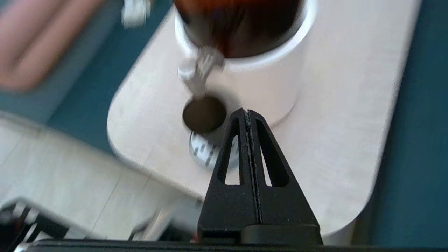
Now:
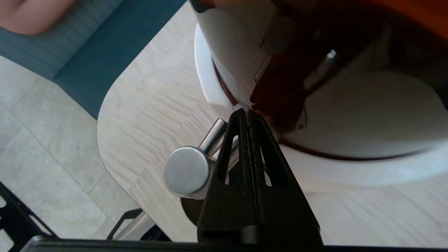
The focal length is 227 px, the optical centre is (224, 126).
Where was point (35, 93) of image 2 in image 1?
[20, 152]
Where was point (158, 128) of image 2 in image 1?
[157, 116]
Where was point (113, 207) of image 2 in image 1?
[119, 236]
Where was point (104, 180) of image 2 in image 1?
[104, 213]
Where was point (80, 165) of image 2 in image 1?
[78, 206]
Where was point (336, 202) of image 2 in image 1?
[286, 127]
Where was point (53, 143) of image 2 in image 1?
[46, 193]
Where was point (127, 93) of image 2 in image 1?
[128, 100]
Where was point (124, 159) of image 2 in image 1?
[136, 144]
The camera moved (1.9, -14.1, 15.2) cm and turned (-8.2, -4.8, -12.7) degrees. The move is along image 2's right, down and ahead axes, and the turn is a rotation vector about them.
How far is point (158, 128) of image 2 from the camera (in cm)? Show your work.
Match in image 1: (157, 116)
Lens distortion: small
Corrected for the turn = (157, 116) rotated by (8.2, 4.8, 12.7) degrees = (183, 71)
Disparity in y = 71 - 128 = -57 px
Pixels from centre = 71 - 126 = -55 px
Depth = (focal length * move down - pixels from centre * move ahead) / disparity = (227 * (-14.1) - (-55) * 15.2) / (-57) = (-3200.7 - (-836)) / (-57) = -2364.7 / (-57) = 41.5 cm
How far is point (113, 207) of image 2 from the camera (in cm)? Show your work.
Match in image 1: (119, 236)
Lens distortion: small
Corrected for the turn = (119, 236) rotated by (8.2, 4.8, 12.7) degrees = (129, 174)
Disparity in y = 174 - 207 = -33 px
Pixels from centre = 174 - 126 = 48 px
Depth = (focal length * move down - pixels from centre * move ahead) / disparity = (227 * (-14.1) - 48 * 15.2) / (-33) = (-3200.7 - 729.6) / (-33) = -3930.3 / (-33) = 119.1 cm
